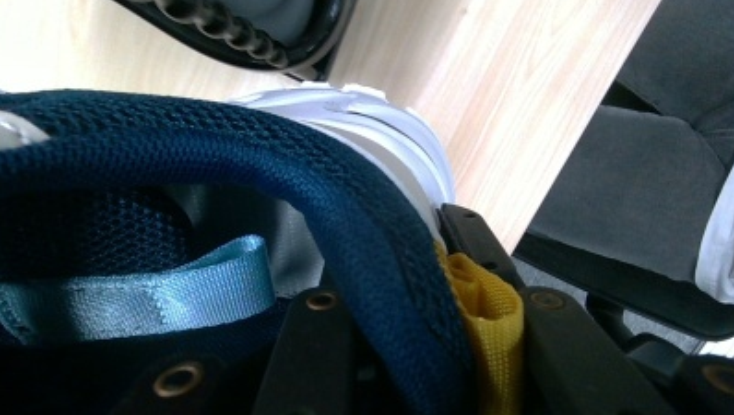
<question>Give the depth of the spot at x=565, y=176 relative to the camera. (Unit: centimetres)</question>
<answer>Roughly 48.9 centimetres.</answer>
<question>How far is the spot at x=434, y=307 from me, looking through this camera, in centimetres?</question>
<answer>Looks like 6.7 centimetres.</answer>
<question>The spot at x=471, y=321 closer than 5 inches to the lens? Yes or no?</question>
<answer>Yes.</answer>
